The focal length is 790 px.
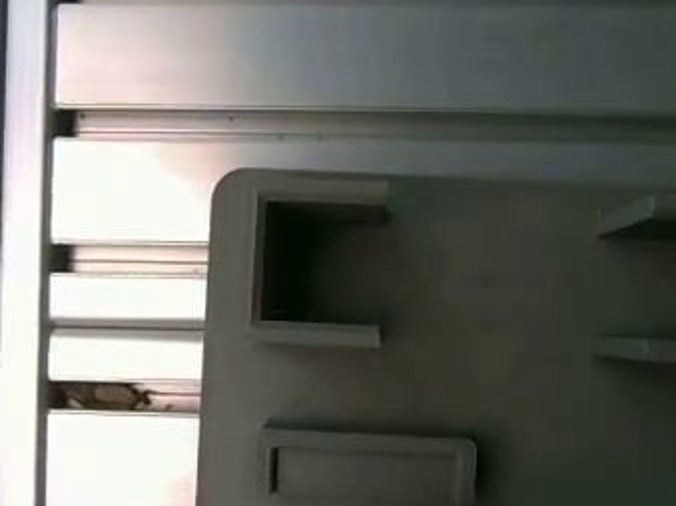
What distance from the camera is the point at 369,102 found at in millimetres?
232

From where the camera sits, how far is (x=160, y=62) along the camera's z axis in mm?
233

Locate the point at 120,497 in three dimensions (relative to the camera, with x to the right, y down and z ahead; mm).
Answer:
(-63, 71, 224)

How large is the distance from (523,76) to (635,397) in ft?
0.315

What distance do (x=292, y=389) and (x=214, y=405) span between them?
0.073ft

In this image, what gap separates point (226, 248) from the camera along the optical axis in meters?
0.220

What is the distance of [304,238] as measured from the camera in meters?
0.217

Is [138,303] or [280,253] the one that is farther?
[138,303]

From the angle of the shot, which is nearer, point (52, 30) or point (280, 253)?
point (280, 253)

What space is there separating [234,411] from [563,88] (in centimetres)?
13.1

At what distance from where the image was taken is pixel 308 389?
0.217m

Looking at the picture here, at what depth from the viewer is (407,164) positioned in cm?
23.0

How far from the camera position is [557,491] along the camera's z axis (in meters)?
0.215

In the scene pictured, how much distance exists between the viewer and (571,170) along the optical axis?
22.9cm

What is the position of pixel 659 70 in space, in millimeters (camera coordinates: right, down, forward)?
(92, -52, 231)

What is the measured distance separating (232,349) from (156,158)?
6.1 centimetres
